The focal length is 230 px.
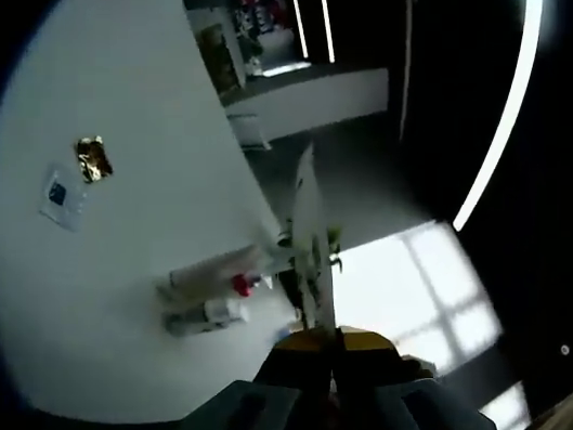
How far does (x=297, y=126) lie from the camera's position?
2821 millimetres

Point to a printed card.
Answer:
(62,192)

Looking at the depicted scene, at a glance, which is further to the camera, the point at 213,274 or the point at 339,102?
the point at 339,102

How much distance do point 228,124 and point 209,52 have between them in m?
3.021

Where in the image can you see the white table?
[108, 81]

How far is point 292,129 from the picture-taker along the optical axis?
2854 millimetres

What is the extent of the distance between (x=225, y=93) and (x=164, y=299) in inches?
115.49

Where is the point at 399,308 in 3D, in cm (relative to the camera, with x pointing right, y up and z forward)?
(111.2, -94.2, 197.2)

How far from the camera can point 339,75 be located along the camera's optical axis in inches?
90.41

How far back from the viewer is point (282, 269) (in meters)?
1.110

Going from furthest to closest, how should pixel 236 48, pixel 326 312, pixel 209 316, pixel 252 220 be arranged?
pixel 236 48 > pixel 252 220 > pixel 209 316 > pixel 326 312

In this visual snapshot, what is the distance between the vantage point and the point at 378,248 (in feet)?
7.782

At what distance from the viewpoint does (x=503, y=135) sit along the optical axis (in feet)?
3.583

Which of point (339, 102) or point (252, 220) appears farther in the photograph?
point (339, 102)

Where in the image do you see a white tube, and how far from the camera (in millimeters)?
(215,274), 295 millimeters

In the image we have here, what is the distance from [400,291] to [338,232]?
4.767ft

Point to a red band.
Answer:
(242, 285)

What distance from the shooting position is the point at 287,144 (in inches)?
135.54

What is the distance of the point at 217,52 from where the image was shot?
294.7 centimetres

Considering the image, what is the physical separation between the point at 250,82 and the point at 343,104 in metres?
1.242

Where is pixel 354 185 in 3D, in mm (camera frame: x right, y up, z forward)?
(870, 383, 2849)
